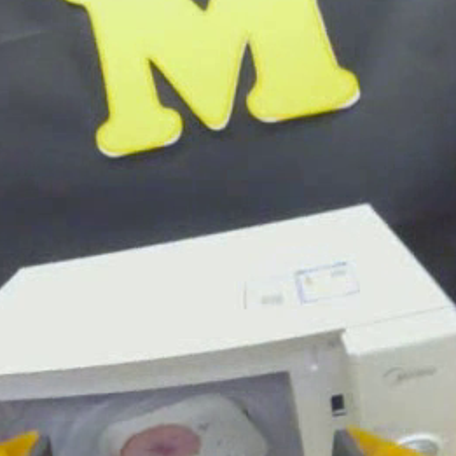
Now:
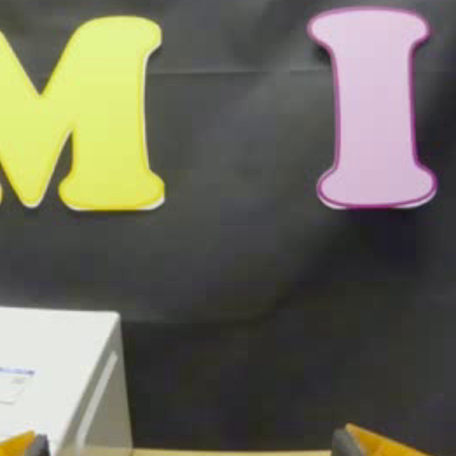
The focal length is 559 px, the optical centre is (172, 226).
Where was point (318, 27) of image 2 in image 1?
out of view
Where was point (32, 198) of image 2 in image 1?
[217, 119]
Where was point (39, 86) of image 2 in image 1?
[200, 2]
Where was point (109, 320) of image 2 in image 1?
[367, 211]
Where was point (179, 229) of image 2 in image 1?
[379, 123]
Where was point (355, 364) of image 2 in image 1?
out of view
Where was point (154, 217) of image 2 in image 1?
[351, 115]
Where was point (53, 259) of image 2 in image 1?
[246, 183]
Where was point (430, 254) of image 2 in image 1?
out of view
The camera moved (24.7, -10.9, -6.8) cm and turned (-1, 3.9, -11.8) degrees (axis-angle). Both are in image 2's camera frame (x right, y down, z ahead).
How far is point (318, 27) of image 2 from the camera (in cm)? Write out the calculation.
In image 1: out of view, so can't triangulate
Depth by eye ≈ 67.0 cm
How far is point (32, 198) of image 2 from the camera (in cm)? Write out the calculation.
In image 1: (217, 119)
Lens distortion: too large to triangulate
Depth by eye ≈ 78.2 cm
